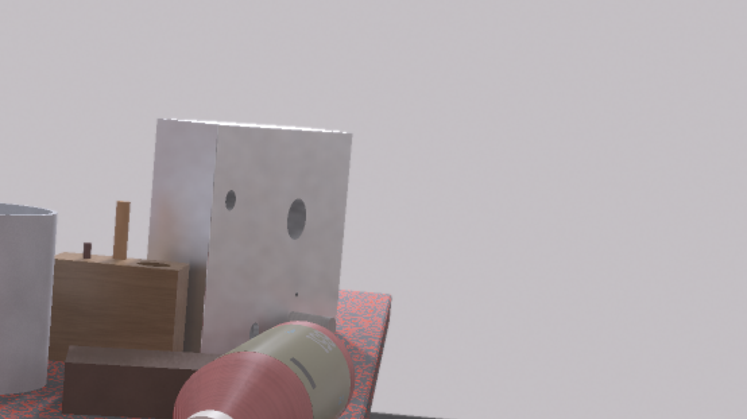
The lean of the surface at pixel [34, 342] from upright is 0 deg.
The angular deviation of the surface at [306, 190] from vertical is 0 deg.
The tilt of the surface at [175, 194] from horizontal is 90 deg.
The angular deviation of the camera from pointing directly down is 86 deg.
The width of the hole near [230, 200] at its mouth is 14 mm.
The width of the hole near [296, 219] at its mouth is 31 mm.
